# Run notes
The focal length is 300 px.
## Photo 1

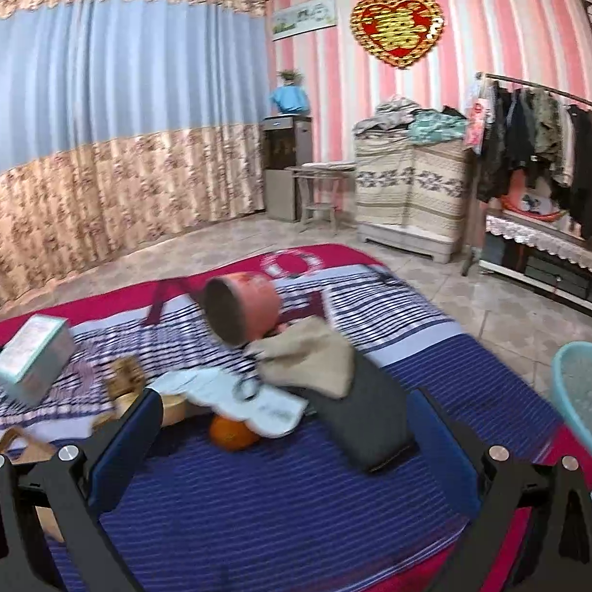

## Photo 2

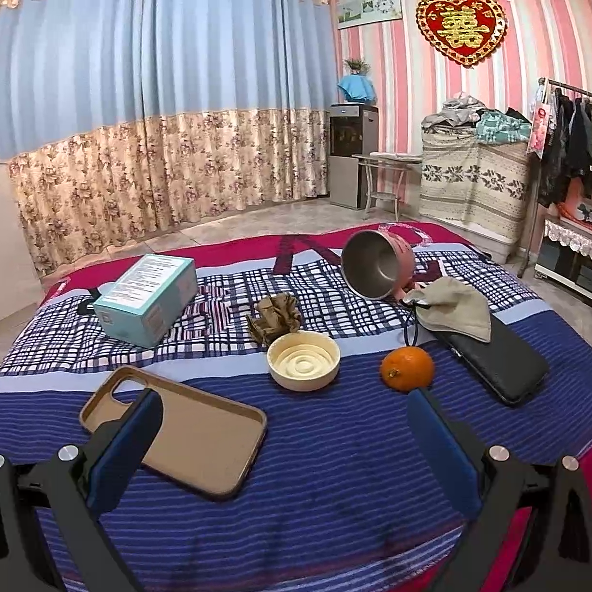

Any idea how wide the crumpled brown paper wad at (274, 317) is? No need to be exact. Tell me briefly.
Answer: About 0.05 m.
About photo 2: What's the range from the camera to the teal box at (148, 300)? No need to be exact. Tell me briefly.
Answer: 0.27 m or so.
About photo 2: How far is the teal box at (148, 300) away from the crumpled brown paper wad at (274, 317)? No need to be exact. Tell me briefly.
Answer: Best guess: 0.12 m.
